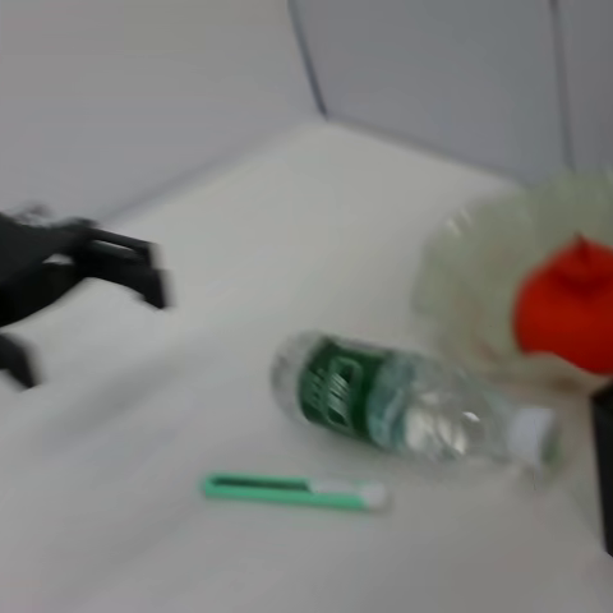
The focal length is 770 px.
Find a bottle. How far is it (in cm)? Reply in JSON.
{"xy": [399, 401], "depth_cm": 44.1}
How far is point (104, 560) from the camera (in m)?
0.481
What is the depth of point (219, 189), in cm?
87.1
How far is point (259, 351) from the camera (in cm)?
60.3
